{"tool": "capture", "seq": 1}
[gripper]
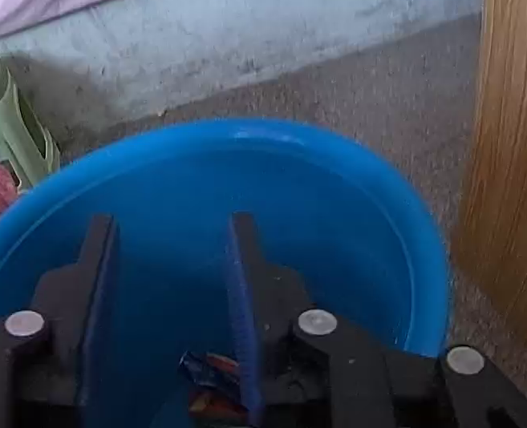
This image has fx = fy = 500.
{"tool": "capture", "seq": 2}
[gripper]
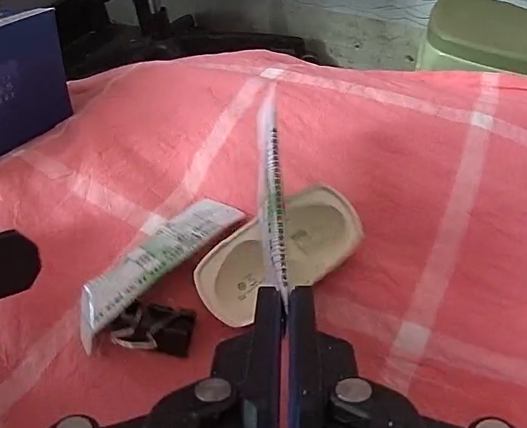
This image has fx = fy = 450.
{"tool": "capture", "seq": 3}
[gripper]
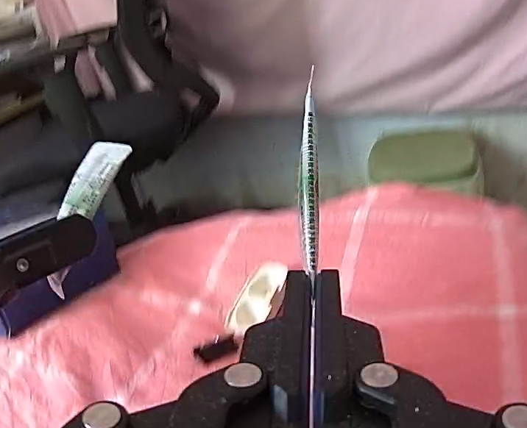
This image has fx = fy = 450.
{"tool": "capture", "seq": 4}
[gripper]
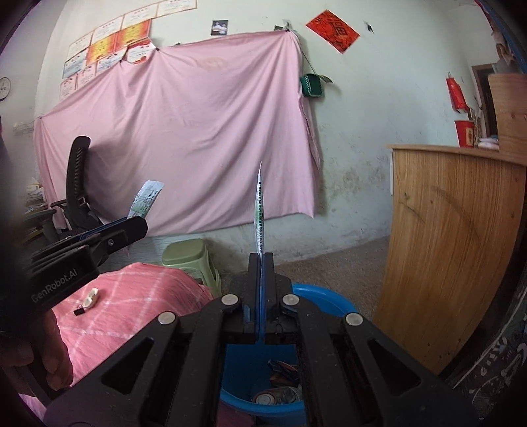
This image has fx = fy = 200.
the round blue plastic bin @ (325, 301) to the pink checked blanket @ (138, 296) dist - 34 centimeters
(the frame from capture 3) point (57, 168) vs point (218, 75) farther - point (218, 75)
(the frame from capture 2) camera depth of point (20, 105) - 23 centimeters
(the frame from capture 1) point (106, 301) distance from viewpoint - 10 centimeters
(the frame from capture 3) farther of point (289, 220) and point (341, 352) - point (289, 220)
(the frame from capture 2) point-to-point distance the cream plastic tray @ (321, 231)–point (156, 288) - 6 centimeters
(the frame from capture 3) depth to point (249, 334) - 10 centimeters
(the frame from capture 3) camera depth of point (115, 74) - 119 centimeters
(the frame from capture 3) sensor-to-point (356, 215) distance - 35 centimeters
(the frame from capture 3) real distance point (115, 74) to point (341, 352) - 126 centimeters
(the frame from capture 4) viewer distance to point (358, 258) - 116 centimeters
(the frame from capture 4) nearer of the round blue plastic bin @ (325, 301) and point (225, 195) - the round blue plastic bin @ (325, 301)
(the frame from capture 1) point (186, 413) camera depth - 43 centimeters
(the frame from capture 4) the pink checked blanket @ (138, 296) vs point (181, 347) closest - point (181, 347)
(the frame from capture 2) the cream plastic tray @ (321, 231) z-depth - 15 centimeters
